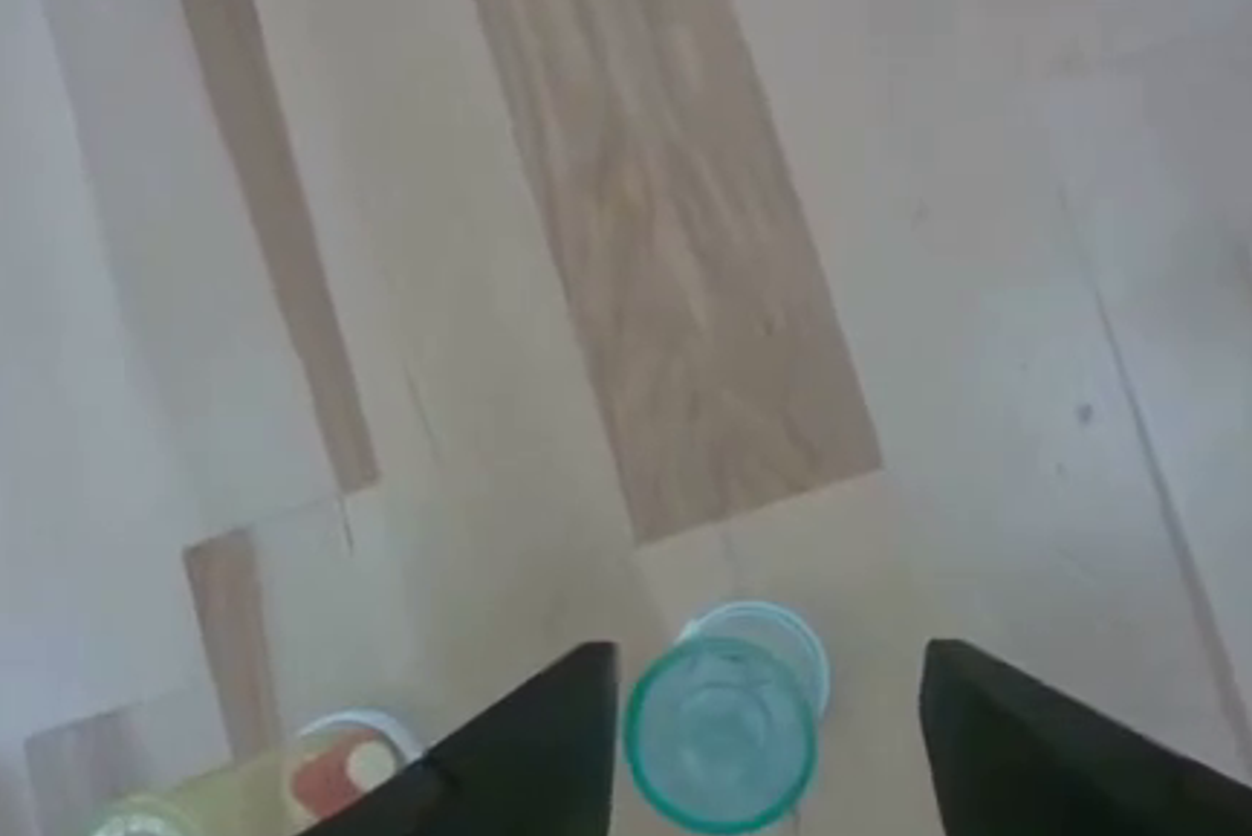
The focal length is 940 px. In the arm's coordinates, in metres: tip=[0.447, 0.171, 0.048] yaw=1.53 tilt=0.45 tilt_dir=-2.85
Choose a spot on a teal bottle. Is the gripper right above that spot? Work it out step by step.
Teal bottle: at (724, 733)
Spot straight below the gripper: (772, 672)
Gap right in the image ≈ -0.005 m
Gap up in the image ≈ -0.007 m
Image right, in the arm's axes = (cos(yaw), sin(yaw)) = (cos(1.53), sin(1.53)) = (0.041, 0.999)
Image up, in the arm's axes = (-sin(yaw), cos(yaw)) = (-0.999, 0.041)
Move = gap right × image right + gap up × image up = -0.005 × (0.041, 0.999) + (-0.007) × (-0.999, 0.041) = (0.007, -0.005) m
Goal = tip + move = (0.447, 0.171) + (0.007, -0.005) = (0.454, 0.166) m
Distance to move = √(0.007² + (-0.005)²) = 0.009 m
Lined up (within 0.02 m)? 0.009 < 0.02, so yes
